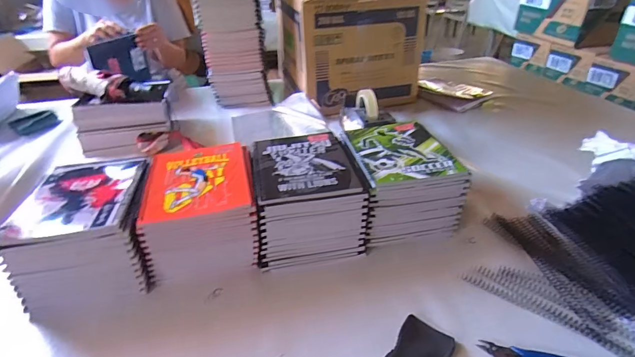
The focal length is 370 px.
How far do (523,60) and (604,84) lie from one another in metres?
0.458

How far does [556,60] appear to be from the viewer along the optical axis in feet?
5.862

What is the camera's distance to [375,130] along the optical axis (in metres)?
0.697

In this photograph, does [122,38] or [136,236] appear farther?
[122,38]

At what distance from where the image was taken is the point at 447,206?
0.583 meters

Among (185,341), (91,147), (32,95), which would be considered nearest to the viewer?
(185,341)

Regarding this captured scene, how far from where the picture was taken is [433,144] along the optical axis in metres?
0.635

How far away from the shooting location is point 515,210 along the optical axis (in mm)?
639

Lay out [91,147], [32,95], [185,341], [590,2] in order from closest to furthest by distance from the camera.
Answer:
[185,341] → [91,147] → [590,2] → [32,95]

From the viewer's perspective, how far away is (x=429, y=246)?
58.4cm

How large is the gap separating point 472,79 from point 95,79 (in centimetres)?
113.6

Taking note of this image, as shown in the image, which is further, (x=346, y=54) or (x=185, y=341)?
(x=346, y=54)

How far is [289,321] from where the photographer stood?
487 mm

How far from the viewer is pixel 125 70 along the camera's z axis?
1.074 meters

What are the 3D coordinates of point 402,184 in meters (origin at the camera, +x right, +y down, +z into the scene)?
(0.126, 0.009, 0.553)

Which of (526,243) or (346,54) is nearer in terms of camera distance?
(526,243)

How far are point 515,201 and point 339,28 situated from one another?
1.843ft

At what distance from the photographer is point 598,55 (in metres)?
1.580

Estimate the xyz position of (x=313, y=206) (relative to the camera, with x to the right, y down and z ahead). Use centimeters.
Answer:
(-0.5, 4.0, 53.2)

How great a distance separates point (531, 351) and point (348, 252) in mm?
259

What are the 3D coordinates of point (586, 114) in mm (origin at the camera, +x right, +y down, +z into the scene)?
(733, -174, 1018)

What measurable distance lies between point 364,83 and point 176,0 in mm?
778

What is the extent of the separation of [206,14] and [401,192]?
69.6 centimetres
